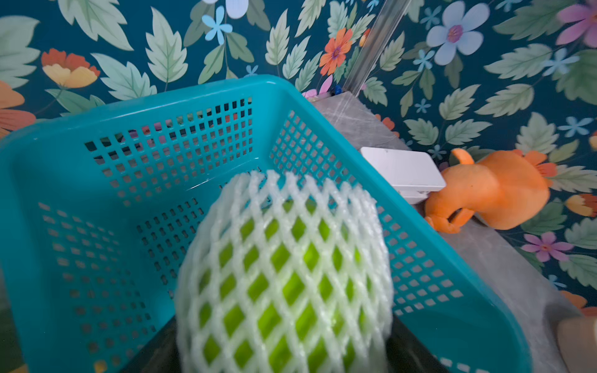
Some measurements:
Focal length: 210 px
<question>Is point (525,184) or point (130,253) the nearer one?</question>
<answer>point (130,253)</answer>
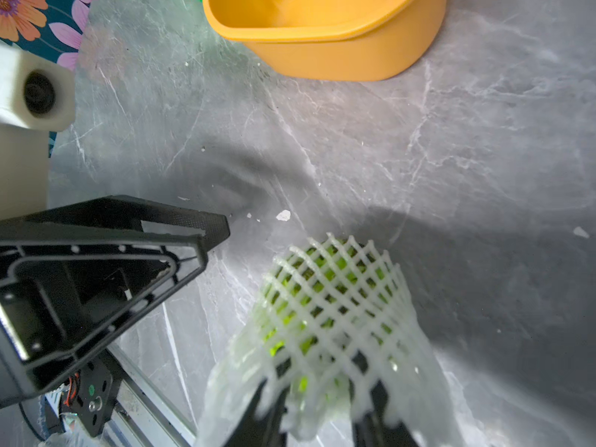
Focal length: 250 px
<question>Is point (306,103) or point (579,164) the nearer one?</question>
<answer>point (579,164)</answer>
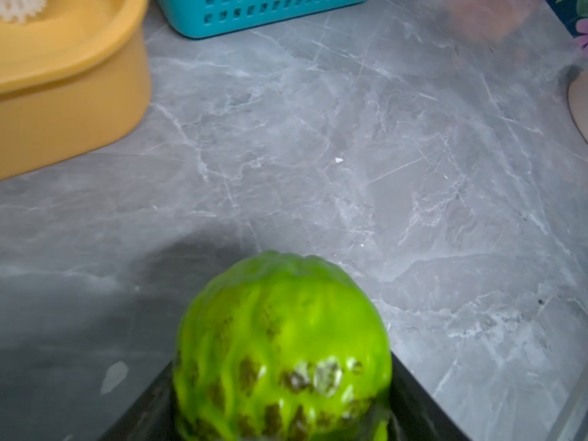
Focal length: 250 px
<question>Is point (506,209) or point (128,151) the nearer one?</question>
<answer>point (128,151)</answer>
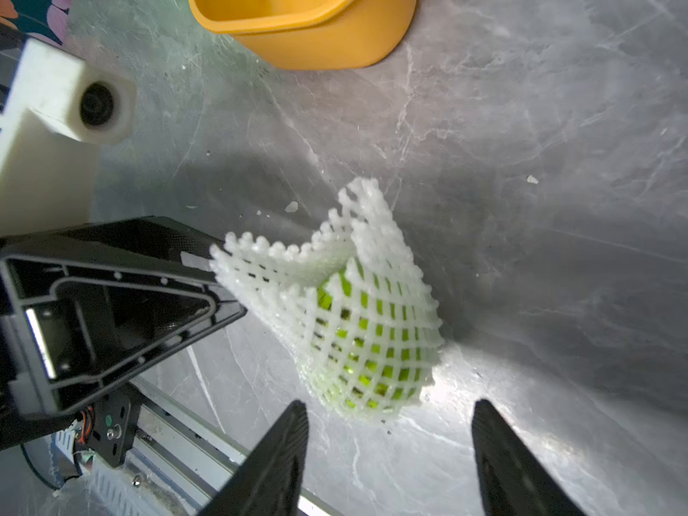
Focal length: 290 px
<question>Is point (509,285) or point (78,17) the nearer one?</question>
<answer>point (509,285)</answer>
